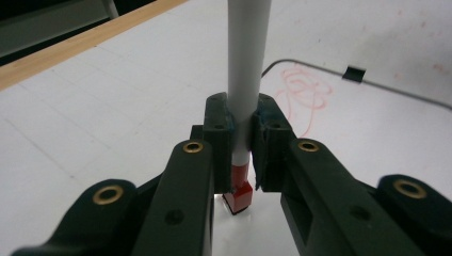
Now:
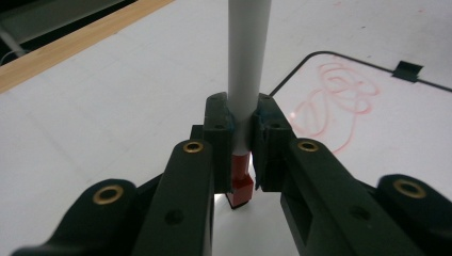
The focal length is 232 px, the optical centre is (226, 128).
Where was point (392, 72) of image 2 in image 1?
[343, 75]
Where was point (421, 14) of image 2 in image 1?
[365, 30]
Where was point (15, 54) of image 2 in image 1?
out of view
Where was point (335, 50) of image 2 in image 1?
[295, 58]
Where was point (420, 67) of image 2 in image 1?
[364, 71]
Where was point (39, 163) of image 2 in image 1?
[20, 165]
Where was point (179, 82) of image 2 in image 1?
[158, 88]
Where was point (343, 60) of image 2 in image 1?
[303, 66]
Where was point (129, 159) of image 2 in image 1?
[111, 156]
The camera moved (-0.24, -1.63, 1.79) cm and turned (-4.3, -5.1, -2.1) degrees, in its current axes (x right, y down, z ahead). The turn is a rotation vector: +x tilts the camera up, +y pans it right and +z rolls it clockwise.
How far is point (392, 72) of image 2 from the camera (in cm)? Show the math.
Match in image 1: (343, 75)
Lens distortion: small
Without the rotation = (343, 75) rotated by (4.3, 5.1, 2.1) degrees = (375, 58)
Disparity in x = 375 - 392 = -17 px
Pixels from centre = 375 - 226 = 149 px
Depth = (focal length * move right - pixels from centre * move ahead) / disparity = (232 * (-0.24) - 149 * 1.79) / (-17) = (-55.68 - 266.71) / (-17) = -322.39 / (-17) = 19.0 cm
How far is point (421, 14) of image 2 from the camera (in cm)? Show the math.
Match in image 1: (365, 30)
Lens distortion: small
Without the rotation = (365, 30) rotated by (4.3, 5.1, 2.1) degrees = (405, 8)
Disparity in x = 405 - 421 = -16 px
Pixels from centre = 405 - 226 = 179 px
Depth = (focal length * move right - pixels from centre * move ahead) / disparity = (232 * (-0.24) - 179 * 1.79) / (-16) = (-55.68 - 320.41) / (-16) = -376.09 / (-16) = 23.5 cm
